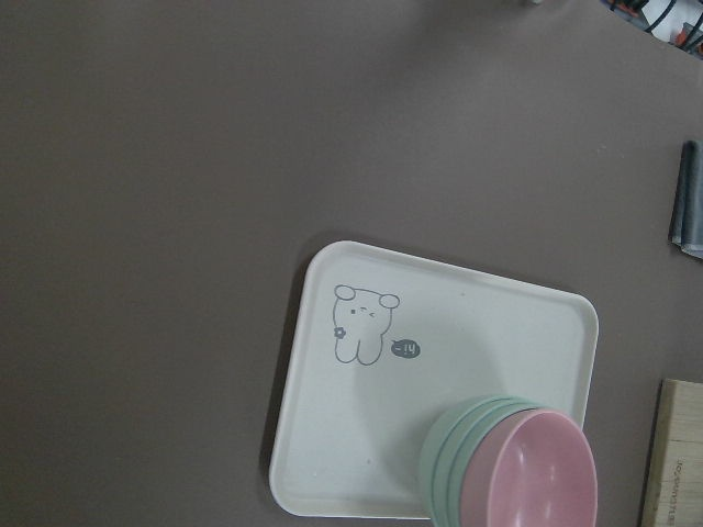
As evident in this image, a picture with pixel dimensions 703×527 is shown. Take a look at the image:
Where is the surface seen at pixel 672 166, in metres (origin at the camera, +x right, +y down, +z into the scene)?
(0.353, -0.110, 0.560)

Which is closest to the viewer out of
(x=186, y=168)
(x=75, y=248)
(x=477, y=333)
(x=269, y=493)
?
(x=75, y=248)

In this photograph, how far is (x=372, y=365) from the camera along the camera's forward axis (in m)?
0.430

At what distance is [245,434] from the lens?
0.393 metres

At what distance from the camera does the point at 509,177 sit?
479 mm

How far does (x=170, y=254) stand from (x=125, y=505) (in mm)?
182

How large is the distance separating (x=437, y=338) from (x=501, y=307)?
0.238ft

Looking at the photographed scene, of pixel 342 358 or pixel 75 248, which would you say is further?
pixel 342 358

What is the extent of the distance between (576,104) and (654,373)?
0.303 metres

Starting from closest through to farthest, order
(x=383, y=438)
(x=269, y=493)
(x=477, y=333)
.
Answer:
1. (x=269, y=493)
2. (x=383, y=438)
3. (x=477, y=333)

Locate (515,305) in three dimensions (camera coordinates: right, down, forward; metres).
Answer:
(0.155, 0.037, 0.483)

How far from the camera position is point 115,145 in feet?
1.168

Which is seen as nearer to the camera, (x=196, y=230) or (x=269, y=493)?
(x=196, y=230)

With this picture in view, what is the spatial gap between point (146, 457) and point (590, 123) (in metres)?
0.502

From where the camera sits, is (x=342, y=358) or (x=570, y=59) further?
(x=570, y=59)

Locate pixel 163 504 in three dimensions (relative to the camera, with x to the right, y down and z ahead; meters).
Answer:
(-0.138, 0.174, 0.372)

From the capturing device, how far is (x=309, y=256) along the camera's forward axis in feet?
1.342

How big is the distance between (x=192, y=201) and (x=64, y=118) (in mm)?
99

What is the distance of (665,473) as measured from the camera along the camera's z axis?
21.82 inches

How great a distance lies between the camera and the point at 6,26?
0.330m

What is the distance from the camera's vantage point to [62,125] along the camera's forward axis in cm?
34.4

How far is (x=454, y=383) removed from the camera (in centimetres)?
46.1

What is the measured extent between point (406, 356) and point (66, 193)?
11.38 inches
